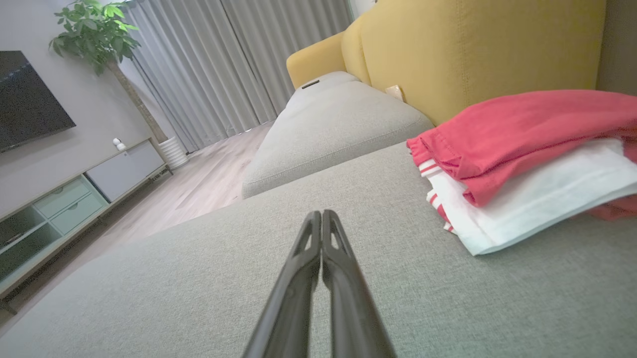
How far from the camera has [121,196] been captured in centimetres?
221.8

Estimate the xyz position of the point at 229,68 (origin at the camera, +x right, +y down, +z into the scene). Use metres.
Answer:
(-1.236, -1.822, 3.377)

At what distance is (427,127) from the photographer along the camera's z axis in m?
0.608

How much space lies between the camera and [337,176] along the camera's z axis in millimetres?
390

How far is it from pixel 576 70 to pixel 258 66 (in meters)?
3.585

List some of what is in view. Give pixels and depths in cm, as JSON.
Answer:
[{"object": "potted plant", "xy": [94, 34], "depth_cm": 243.9}, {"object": "TV cabinet", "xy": [75, 194], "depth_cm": 184.5}]

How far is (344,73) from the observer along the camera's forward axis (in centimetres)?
203.8

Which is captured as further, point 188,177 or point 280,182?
point 188,177

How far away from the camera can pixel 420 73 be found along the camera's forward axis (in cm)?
65.2

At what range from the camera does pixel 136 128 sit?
3082mm

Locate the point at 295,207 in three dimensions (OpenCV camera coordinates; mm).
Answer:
(-33, 11, 346)

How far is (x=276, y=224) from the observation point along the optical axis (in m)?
0.322

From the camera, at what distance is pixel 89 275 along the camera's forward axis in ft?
1.456

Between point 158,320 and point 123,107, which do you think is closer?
point 158,320

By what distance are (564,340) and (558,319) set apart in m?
0.012

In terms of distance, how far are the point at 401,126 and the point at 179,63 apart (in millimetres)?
3873

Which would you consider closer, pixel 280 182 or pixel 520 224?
pixel 520 224

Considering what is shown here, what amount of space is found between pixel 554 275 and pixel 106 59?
3902 millimetres
